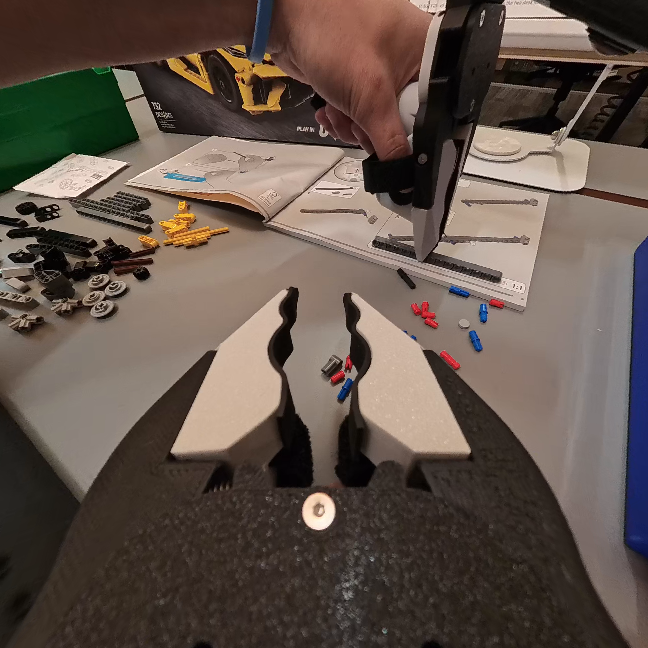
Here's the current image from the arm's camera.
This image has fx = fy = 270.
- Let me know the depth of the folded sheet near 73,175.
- 39.2 centimeters.
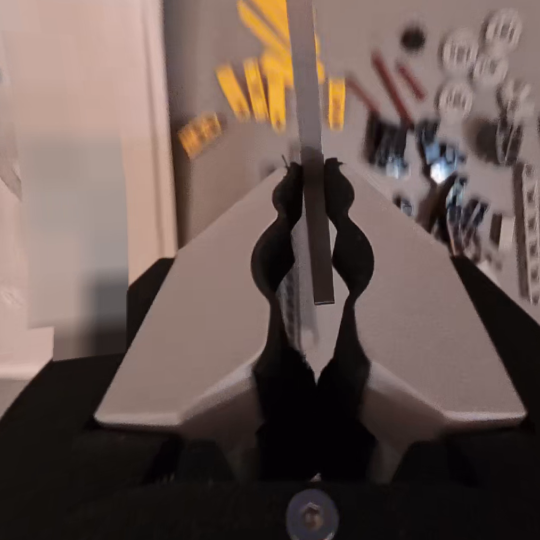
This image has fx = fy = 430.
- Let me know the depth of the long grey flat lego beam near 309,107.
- 13.6 centimeters.
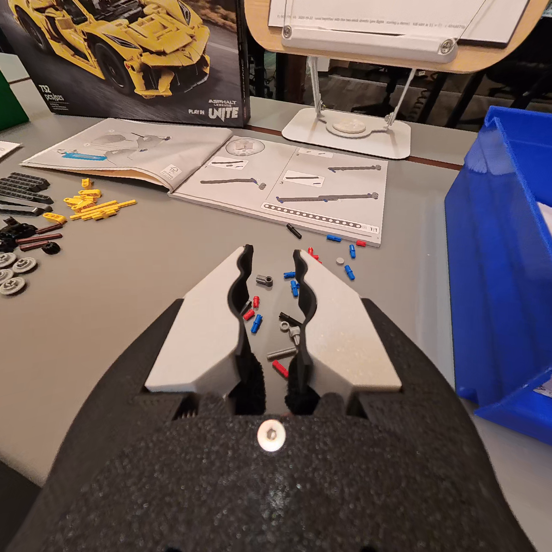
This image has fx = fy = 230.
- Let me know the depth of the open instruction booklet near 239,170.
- 34.1 centimeters.
